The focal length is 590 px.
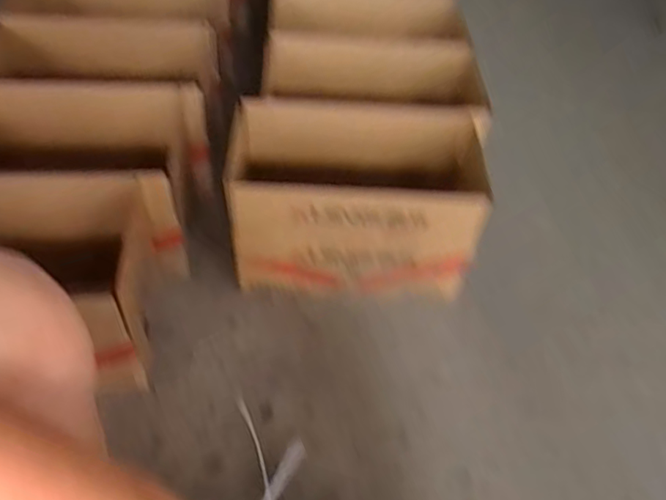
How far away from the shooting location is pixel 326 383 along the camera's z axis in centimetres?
80.4

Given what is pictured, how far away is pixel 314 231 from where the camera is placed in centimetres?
81.6

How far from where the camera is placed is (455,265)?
840mm

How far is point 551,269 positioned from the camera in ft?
2.791

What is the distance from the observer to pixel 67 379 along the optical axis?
0.326 metres

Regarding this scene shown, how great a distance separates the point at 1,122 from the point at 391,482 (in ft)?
2.431

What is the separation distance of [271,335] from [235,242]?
0.468 feet

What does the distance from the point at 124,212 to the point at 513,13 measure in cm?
200.5

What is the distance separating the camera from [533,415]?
0.785m

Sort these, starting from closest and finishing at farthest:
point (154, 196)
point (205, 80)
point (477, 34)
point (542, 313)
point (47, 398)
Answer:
1. point (47, 398)
2. point (154, 196)
3. point (542, 313)
4. point (205, 80)
5. point (477, 34)

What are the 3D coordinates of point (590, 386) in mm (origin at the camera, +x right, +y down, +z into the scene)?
(349, 185, 799)

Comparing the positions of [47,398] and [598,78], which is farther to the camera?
[598,78]

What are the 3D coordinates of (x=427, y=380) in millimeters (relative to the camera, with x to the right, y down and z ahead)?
(130, 178, 808)

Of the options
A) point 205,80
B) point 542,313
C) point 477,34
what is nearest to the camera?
point 542,313

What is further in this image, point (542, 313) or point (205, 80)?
point (205, 80)

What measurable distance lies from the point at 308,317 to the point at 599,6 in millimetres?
1986

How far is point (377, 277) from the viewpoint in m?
0.859

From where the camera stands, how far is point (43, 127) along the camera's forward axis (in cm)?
87.6

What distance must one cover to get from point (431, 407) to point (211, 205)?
0.501 m

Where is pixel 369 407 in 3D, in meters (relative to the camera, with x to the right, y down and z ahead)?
(0.049, 0.211, 0.787)

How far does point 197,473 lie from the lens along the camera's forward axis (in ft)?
2.404

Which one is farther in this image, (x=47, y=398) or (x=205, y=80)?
(x=205, y=80)

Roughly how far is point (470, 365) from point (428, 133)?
13.50 inches
